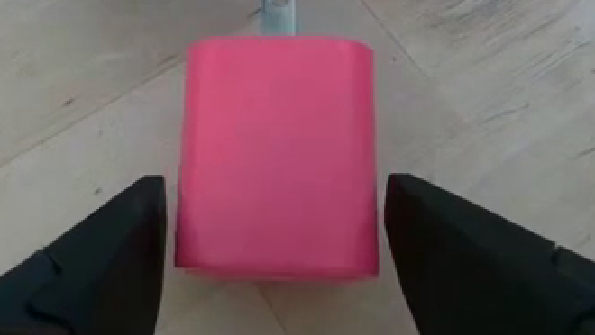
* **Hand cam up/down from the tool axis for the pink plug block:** Up.
